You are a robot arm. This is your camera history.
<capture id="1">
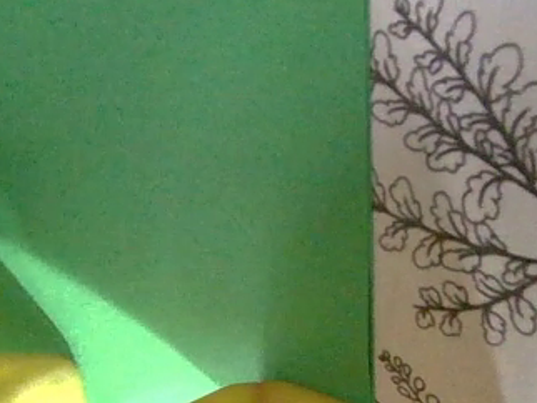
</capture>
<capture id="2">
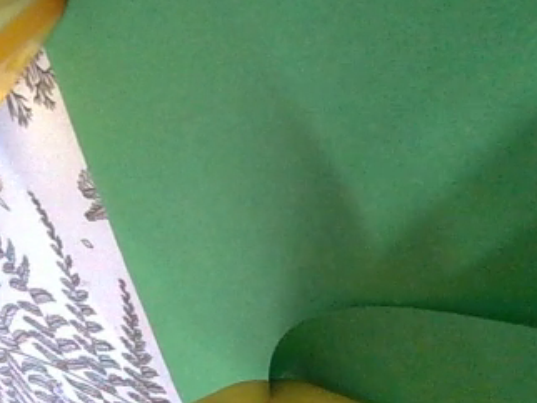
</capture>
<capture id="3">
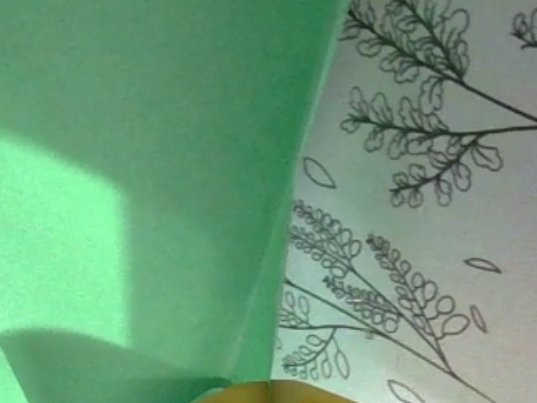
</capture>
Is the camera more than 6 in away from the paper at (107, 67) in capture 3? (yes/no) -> No.
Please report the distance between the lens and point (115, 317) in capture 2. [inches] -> 5.1 in.
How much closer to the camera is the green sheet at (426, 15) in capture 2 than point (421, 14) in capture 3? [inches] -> 0.9 in.
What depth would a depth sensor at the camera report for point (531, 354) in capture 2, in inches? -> 2.6 in.
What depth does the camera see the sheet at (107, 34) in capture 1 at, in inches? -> 3.1 in.
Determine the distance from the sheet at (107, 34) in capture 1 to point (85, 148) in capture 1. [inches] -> 0.7 in.
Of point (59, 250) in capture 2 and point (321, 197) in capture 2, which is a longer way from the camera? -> Point (59, 250) in capture 2.
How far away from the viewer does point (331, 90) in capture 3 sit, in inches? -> 3.9 in.
